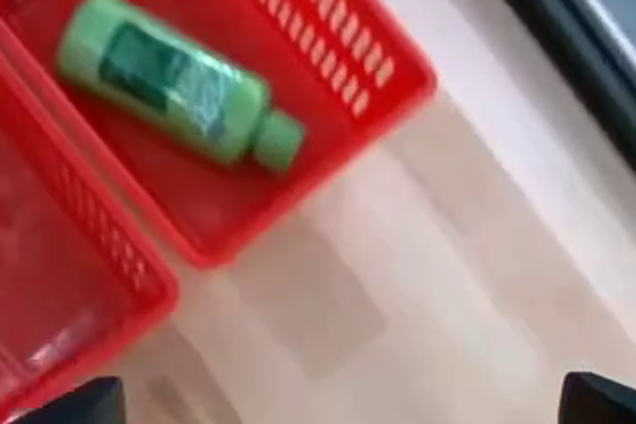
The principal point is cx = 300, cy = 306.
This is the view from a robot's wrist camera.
> What are the coordinates, in cm, of the green bottle in a camera-centered frame with axes x right, y down, z forward?
-6.3, -9.2, 24.5
